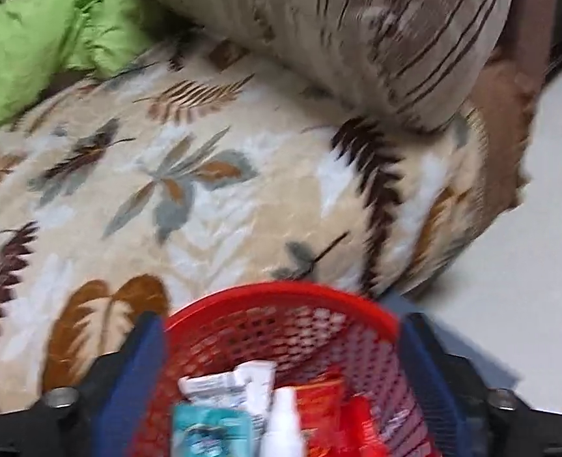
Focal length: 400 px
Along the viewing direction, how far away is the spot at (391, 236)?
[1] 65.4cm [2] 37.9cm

2

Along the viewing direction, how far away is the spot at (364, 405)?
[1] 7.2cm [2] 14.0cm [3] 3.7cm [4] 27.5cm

4

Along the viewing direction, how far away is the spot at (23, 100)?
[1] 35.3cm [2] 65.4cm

2

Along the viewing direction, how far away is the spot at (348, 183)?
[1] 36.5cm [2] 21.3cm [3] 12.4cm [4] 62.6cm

1

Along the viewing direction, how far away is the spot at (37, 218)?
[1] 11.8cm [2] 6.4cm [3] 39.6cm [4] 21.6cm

3

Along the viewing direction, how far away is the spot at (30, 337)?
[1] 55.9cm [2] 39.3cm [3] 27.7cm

3

